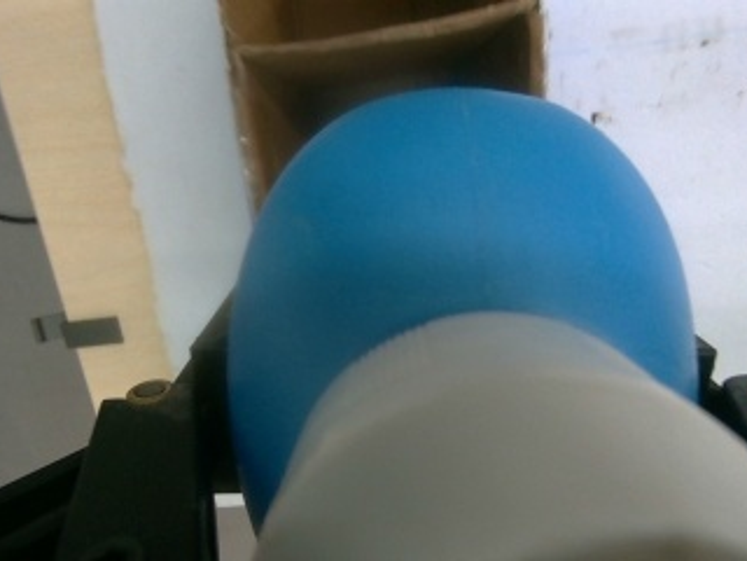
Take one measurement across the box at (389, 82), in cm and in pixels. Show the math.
Physical span ≈ 9.9 cm
Endpoints: (237, 105), (542, 60)
Span in the image = √((542 - 237)² + (105 - 60)²) = 308 px
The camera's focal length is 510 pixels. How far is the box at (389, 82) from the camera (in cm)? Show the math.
Depth = focal length · physical span / span in the image = 510 · 9.9 / 308 = 16.4 cm
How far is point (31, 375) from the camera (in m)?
1.099
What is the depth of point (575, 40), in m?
0.307
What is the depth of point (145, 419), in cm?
8.2
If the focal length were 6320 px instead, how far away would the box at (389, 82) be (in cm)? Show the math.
Depth = focal length · physical span / span in the image = 6320 · 9.9 / 308 = 203.1 cm
